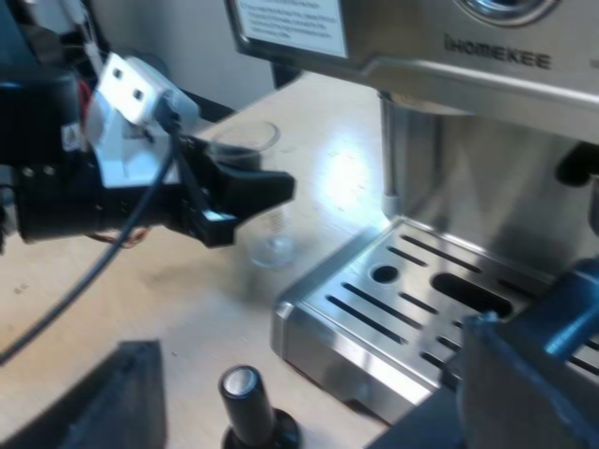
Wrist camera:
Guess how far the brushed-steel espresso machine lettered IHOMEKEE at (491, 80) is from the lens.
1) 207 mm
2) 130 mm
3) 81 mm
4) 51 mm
1

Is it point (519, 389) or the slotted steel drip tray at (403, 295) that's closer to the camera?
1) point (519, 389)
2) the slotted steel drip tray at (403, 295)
1

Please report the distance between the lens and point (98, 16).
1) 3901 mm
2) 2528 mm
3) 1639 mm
2

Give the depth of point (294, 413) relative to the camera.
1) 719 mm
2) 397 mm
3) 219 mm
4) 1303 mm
2

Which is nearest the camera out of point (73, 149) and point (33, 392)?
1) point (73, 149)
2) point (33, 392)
1

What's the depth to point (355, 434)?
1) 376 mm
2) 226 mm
1

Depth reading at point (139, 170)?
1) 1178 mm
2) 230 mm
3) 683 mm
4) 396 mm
4

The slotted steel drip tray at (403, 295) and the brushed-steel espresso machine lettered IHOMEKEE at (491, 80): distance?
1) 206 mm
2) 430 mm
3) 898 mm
1

